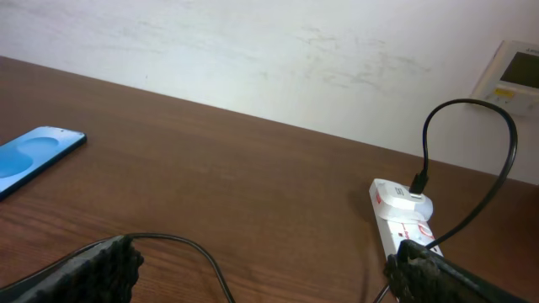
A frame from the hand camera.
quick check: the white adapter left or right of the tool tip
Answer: right
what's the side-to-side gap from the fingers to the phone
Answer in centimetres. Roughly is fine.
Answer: left: 31
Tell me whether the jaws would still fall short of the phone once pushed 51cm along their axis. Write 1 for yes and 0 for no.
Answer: 0
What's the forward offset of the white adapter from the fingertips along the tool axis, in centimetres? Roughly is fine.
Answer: 22
